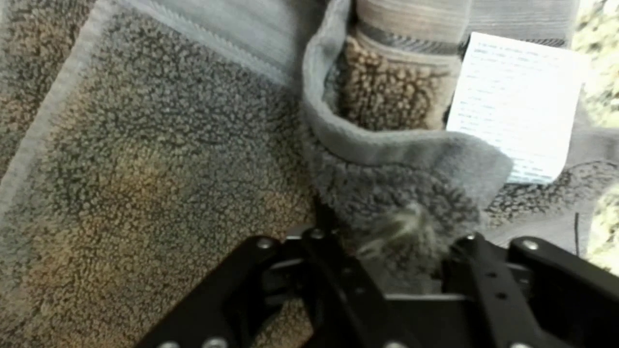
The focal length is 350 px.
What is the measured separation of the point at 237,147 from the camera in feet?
0.553

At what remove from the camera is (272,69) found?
0.538 feet

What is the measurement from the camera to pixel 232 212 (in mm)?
175

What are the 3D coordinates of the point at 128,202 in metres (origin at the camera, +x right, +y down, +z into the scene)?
(-0.087, 0.013, 0.171)

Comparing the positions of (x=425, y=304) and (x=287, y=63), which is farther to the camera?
(x=287, y=63)

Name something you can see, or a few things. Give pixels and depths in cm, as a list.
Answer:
- white label (520, 106): 16.2 cm

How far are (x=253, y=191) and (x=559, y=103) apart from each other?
0.488 feet

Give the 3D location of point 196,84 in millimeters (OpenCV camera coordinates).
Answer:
(-51, -41, 161)

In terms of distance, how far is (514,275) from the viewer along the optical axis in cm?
11.3

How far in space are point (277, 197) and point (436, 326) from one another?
10.4cm

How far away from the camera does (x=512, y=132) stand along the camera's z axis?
163 mm

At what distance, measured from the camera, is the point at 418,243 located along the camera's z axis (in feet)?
0.430

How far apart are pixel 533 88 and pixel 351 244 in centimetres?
11.0

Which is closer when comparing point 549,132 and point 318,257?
point 318,257

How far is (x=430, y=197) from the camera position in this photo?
0.442ft

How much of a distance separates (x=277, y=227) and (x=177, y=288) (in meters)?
0.062

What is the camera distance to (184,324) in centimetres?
8.4

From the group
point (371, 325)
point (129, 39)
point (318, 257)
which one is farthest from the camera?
point (129, 39)
